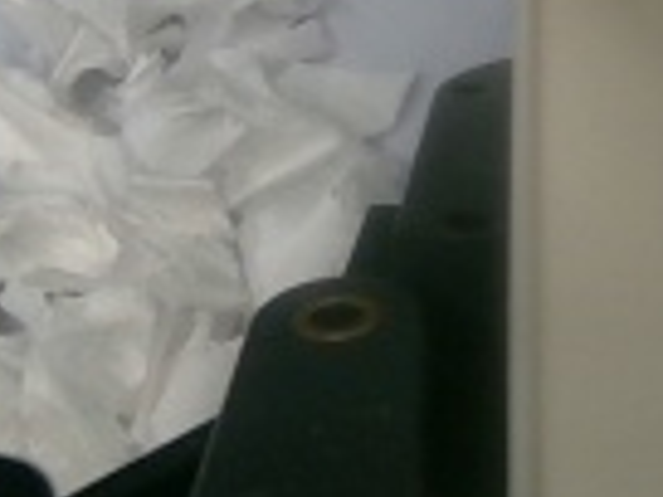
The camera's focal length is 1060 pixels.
**From where this photo was taken, how far away is pixel (480, 294), in cm? Round it. Say it as you would aloud.**
eight centimetres

**What depth would a depth sensor at the camera report for pixel (587, 470), in cm? Round it. Say it as you would aloud.**
seven centimetres

**please estimate depth for pixel (606, 250)
I need it in cm. Round it. Say it as you would aloud.**
eight centimetres

**In this picture, how far from the camera is pixel (177, 197), in cm? Round it. Say it as you would aloud.**
eighteen centimetres

**Depth reading at pixel (80, 304), in cm? Round it. Say it as you would aloud.**
eighteen centimetres

**Where along the depth axis is pixel (304, 382), counting from the camera, in cm? Round it. Say it as you would aloud.**
seven centimetres

**Tell me the distance from the viewpoint to pixel (182, 280). I need it in cm. Round it. Say it as you would aloud.**
eighteen centimetres

**Length of the straight line joining pixel (480, 294) and pixel (587, 470), in cm? Round it. Say it as you would aloud.**
two centimetres

